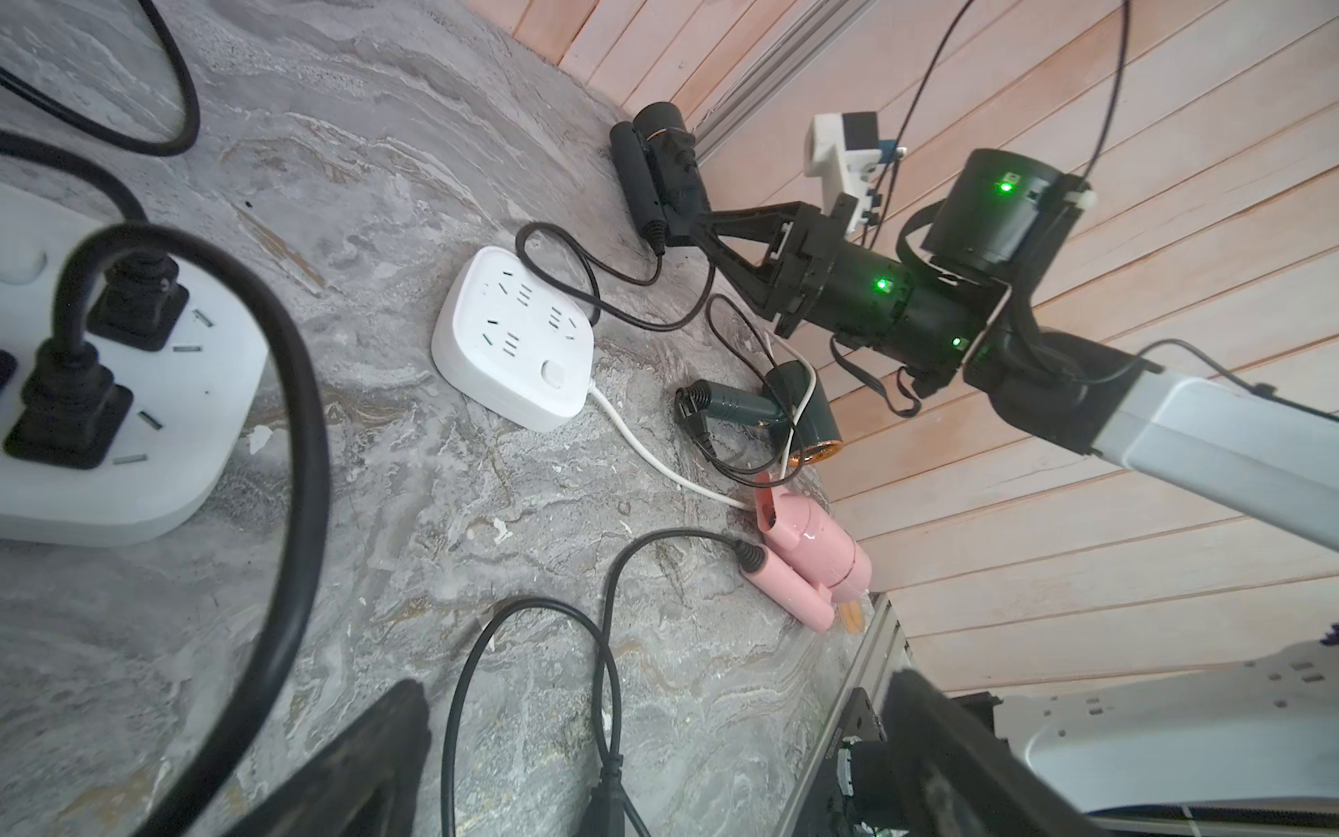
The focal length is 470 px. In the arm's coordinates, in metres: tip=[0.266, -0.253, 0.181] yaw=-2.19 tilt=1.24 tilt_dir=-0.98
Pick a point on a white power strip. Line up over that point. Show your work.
White power strip: at (118, 503)
Going straight down, the gripper lands at: (364, 740)
Gap right in the picture ≈ -0.099 m
Gap up in the picture ≈ 0.051 m
Picture right, in the arm's axes = (cos(yaw), sin(yaw)) = (cos(-2.19), sin(-2.19)) = (-0.580, -0.814)
Picture up, in the arm's axes = (-sin(yaw), cos(yaw)) = (0.814, -0.580)
Move = gap right × picture right + gap up × picture up = -0.099 × (-0.580, -0.814) + 0.051 × (0.814, -0.580) = (0.099, 0.051) m
Target = tip + move = (0.266, -0.253) + (0.099, 0.051) = (0.365, -0.202) m
Length of the move = √(0.099² + 0.051²) = 0.111 m
Already lined up (within 0.02 m)? 0.111 ≥ 0.02, so no
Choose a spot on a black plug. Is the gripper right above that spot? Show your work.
Black plug: at (602, 806)
Going straight down, the gripper lands at: (364, 740)
Gap right in the picture ≈ 0.116 m
Gap up in the picture ≈ -0.021 m
Picture right, in the arm's axes = (cos(yaw), sin(yaw)) = (cos(-2.19), sin(-2.19)) = (-0.580, -0.814)
Picture up, in the arm's axes = (-sin(yaw), cos(yaw)) = (0.814, -0.580)
Move = gap right × picture right + gap up × picture up = 0.116 × (-0.580, -0.814) + (-0.021) × (0.814, -0.580) = (-0.084, -0.082) m
Target = tip + move = (0.266, -0.253) + (-0.084, -0.082) = (0.182, -0.335) m
Length of the move = √((-0.084)² + (-0.082)²) = 0.117 m
Lined up (within 0.02 m)? 0.117 ≥ 0.02, so no
